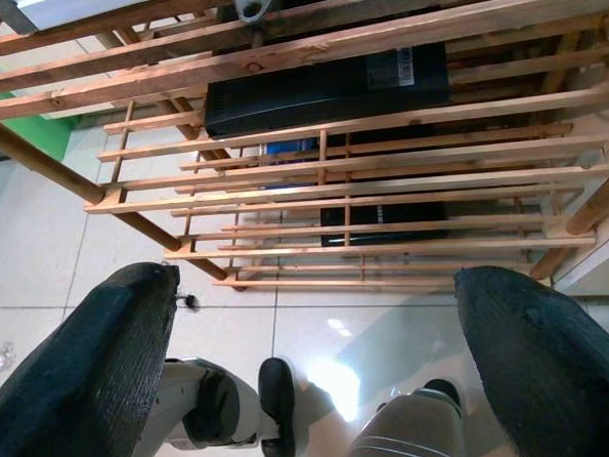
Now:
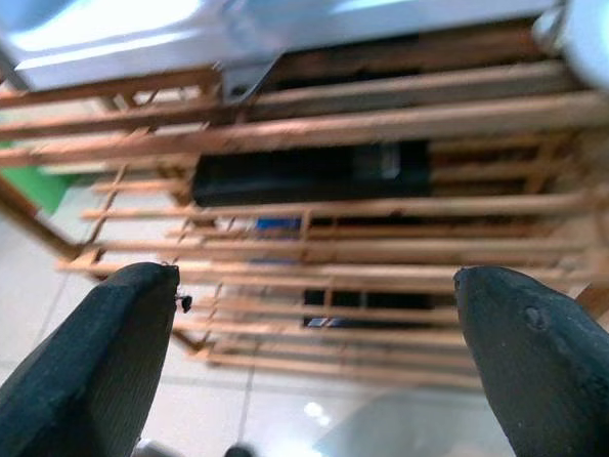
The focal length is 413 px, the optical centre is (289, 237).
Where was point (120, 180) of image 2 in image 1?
[130, 118]
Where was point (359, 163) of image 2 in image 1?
[374, 73]
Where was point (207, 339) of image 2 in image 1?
[233, 264]
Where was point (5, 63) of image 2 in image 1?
[7, 0]
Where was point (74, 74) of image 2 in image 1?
[77, 7]
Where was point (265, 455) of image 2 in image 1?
[297, 364]
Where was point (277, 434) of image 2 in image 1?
[306, 346]
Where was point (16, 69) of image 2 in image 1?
[19, 6]
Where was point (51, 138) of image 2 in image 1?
[66, 79]
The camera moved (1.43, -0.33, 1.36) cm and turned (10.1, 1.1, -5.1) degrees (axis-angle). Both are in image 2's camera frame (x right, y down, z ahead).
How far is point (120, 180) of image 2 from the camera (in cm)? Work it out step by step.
In image 1: (130, 118)
Lens distortion: small
Without the rotation = (130, 118) rotated by (-10.1, -1.1, 5.1) degrees = (135, 180)
Shift in x = 135 − 120 = 15 px
Pixels from centre = 135 − 289 = -154 px
Depth = (focal length × move right − pixels from centre × move ahead) / shift = (413 × 1.43 − (-154) × 1.36) / 15 = (590.59 − (-209.44)) / 15 = 800.03 / 15 = 53.3 cm
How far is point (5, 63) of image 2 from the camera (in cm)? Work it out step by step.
In image 1: (7, 0)
Lens distortion: small
Without the rotation = (7, 0) rotated by (-10.1, -1.1, 5.1) degrees = (37, 65)
Shift in x = 37 − 5 = 32 px
Pixels from centre = 37 − 289 = -252 px
Depth = (focal length × move right − pixels from centre × move ahead) / shift = (413 × 1.43 − (-252) × 1.36) / 32 = (590.59 − (-342.72)) / 32 = 933.31 / 32 = 29.2 cm
